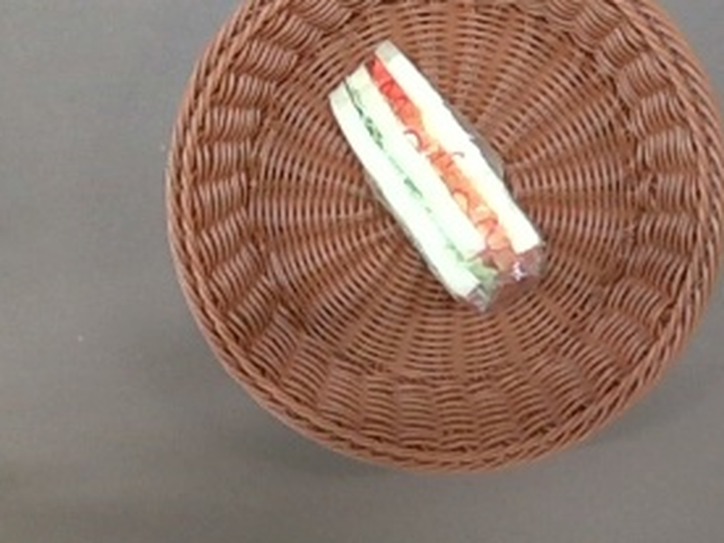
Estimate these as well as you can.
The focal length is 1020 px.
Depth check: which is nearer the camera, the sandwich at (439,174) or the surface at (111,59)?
The sandwich at (439,174) is the nearer one.

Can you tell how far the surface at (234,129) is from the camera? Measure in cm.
Roughly 55.4 cm.

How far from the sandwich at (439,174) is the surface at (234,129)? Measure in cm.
Just about 12.9 cm.

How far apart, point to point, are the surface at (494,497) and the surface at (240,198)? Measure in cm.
About 23.7 cm apart.

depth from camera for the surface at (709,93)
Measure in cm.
I'd say 50.7 cm.

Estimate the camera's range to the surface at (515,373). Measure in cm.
Somewhere near 58.5 cm.

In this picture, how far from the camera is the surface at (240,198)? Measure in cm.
57.3 cm.

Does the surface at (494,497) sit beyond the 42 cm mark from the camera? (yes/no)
yes

